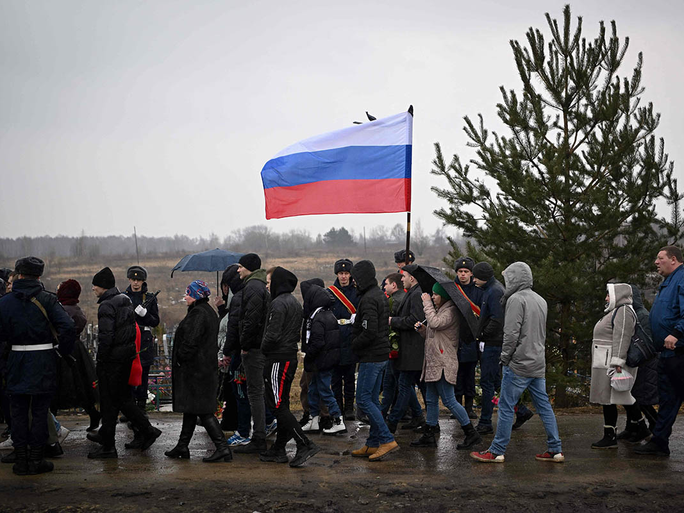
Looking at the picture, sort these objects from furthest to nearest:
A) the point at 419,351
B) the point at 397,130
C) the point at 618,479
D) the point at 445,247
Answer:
the point at 445,247
the point at 397,130
the point at 419,351
the point at 618,479

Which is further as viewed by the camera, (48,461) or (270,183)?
(270,183)

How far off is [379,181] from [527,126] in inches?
140

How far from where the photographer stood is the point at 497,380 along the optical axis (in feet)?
27.3

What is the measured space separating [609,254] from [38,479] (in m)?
9.04

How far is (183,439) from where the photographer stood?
279 inches

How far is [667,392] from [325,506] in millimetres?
3743

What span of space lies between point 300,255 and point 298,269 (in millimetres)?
14079

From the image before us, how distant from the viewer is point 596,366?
7.19m

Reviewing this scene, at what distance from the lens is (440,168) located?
12.3 m

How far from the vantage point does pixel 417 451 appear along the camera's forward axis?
24.1ft

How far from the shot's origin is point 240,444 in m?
7.55

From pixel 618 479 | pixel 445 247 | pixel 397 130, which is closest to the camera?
pixel 618 479

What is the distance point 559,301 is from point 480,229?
187 cm

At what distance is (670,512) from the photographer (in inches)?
209

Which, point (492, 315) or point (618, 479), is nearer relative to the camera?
point (618, 479)

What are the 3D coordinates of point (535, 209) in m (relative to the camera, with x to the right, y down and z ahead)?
(3.20, -0.78, 11.11)

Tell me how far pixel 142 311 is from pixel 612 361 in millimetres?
5411

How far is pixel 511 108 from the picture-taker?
11306 millimetres

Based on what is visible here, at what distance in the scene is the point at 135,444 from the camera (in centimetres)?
763

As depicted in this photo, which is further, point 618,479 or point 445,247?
point 445,247

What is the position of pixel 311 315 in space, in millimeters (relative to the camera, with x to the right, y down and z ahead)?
(-357, 704, 8031)

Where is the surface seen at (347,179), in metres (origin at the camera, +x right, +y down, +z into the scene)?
(0.07, -1.07, 9.38)
